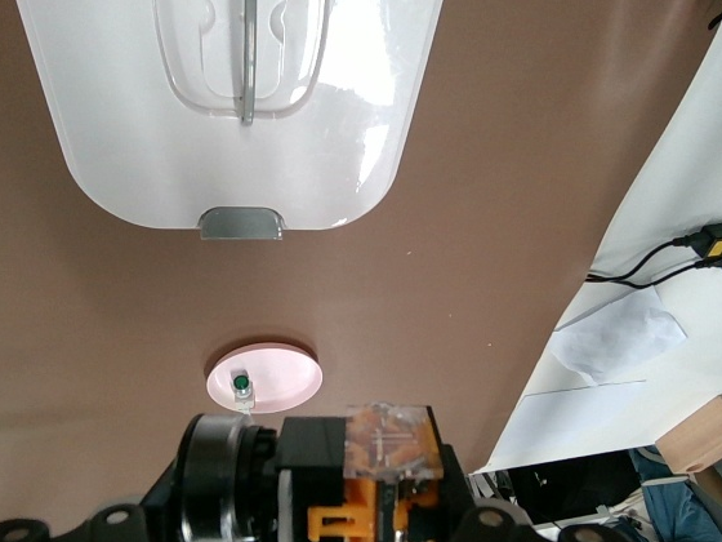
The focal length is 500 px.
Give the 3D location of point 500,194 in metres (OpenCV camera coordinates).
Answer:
(0.173, -0.095, 0.628)

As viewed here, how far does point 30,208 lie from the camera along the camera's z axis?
512 mm

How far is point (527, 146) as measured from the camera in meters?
0.584

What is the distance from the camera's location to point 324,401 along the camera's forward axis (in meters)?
0.903

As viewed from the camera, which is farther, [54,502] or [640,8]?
[54,502]

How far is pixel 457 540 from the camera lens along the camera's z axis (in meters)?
0.102

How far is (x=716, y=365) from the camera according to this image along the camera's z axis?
3.680 ft

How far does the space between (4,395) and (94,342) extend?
0.190 metres

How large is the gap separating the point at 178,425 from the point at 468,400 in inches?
21.96

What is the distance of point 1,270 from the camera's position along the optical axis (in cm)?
56.0

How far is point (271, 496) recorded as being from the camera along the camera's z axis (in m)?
0.114

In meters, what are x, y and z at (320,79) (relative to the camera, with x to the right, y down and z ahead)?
(-0.026, -0.124, 0.329)

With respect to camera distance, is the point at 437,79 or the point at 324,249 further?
the point at 324,249

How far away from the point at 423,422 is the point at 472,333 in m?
0.719

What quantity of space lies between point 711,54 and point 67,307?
80.1 cm

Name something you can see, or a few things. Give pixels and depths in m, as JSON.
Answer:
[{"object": "tiny boxy switch", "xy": [387, 457], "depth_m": 0.120}, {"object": "green cap", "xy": [241, 385], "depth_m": 0.788}]

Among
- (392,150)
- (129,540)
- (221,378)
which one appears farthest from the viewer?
(221,378)

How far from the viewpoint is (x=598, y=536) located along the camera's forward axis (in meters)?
0.101
